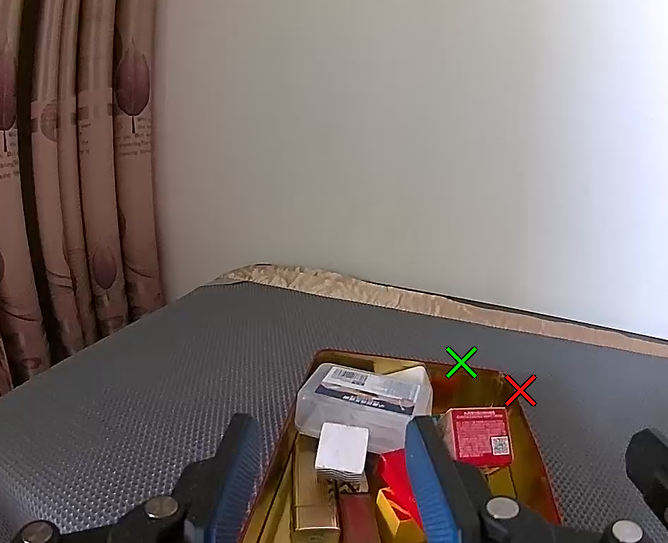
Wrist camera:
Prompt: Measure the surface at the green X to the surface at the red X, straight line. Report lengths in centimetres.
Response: About 8.3 centimeters, straight-line.

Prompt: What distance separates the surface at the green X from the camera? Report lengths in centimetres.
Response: The surface at the green X sits about 49.2 centimeters away.

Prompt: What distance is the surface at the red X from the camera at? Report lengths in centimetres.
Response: Roughly 43.5 centimeters.

